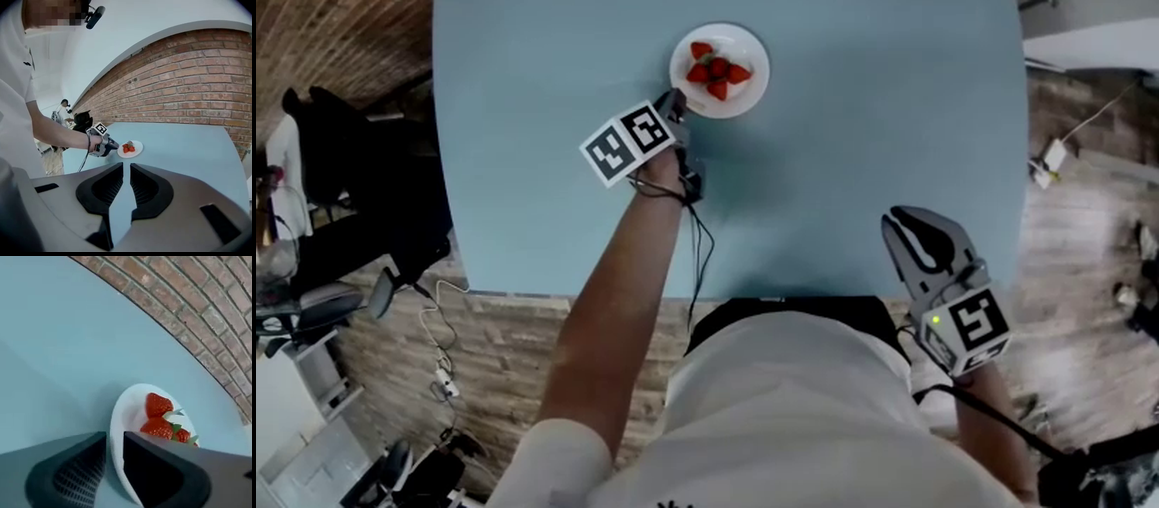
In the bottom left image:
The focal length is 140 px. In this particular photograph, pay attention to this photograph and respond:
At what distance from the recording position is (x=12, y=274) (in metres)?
0.15

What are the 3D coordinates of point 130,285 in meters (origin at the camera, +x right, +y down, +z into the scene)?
(0.019, -0.305, 0.382)

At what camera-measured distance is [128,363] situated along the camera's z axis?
0.22 m

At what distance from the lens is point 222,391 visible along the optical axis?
546 millimetres

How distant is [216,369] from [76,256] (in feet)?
2.23

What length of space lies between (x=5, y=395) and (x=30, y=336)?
74 mm

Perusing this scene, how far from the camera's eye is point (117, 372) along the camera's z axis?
0.19m

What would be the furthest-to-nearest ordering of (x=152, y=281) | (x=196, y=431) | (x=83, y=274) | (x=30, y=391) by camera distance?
(x=152, y=281)
(x=83, y=274)
(x=196, y=431)
(x=30, y=391)

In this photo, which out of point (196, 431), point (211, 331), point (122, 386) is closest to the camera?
point (122, 386)

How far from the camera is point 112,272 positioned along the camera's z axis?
1.178 ft

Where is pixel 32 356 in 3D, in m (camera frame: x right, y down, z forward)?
(-0.092, -0.023, 0.118)

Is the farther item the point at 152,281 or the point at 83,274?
the point at 152,281

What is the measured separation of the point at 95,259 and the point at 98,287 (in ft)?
0.45

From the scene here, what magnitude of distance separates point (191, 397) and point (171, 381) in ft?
0.23

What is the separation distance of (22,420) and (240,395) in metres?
0.85

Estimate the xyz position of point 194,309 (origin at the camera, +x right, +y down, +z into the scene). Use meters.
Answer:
(0.230, -0.236, 0.400)

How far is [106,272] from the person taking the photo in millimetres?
360

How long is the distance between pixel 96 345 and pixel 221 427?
0.38 m

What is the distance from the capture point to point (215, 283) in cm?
33.1

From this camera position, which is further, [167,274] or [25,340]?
[167,274]

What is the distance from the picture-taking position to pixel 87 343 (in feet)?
0.59

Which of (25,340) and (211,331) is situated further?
(211,331)

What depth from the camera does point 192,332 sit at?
18.00 inches
